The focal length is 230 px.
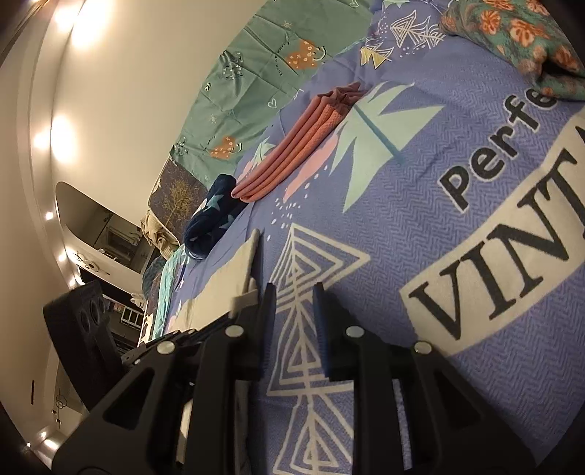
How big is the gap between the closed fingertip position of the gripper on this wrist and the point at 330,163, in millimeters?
113

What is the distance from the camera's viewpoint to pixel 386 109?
0.425 feet

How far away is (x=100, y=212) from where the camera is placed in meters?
2.91

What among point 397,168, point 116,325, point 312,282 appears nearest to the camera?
point 397,168

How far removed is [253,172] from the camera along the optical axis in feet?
0.99

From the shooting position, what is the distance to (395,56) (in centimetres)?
29.6

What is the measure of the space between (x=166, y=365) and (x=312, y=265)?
0.10 metres

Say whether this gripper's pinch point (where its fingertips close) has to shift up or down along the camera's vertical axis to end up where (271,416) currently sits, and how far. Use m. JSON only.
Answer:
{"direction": "down", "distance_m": 0.084}

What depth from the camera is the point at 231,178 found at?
0.49 meters

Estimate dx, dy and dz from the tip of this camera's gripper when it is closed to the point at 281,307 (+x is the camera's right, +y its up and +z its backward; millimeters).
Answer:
(-9, -17, -21)

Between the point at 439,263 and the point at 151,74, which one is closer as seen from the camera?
the point at 439,263

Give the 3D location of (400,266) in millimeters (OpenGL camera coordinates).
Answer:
(45, -15, -85)

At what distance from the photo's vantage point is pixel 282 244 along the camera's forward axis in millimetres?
192

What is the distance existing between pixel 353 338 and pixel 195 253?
1.496 ft

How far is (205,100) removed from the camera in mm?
935

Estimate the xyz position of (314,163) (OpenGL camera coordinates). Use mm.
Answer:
(22, 68, -218)

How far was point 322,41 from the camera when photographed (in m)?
0.65

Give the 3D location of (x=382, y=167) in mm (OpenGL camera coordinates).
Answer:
(49, 35, -113)

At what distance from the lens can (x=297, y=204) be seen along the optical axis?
0.663ft

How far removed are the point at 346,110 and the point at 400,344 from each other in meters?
0.23

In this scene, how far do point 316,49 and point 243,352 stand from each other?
988mm

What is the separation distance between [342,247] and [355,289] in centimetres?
2.7

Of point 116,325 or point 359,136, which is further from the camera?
point 116,325

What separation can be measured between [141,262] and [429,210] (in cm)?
424.6

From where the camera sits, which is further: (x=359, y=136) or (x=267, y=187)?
(x=267, y=187)

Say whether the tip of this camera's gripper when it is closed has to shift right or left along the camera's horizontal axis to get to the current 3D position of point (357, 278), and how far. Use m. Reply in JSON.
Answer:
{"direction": "right", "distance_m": 0.030}

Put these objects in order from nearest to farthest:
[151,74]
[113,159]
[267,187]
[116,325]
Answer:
[267,187] < [151,74] < [113,159] < [116,325]
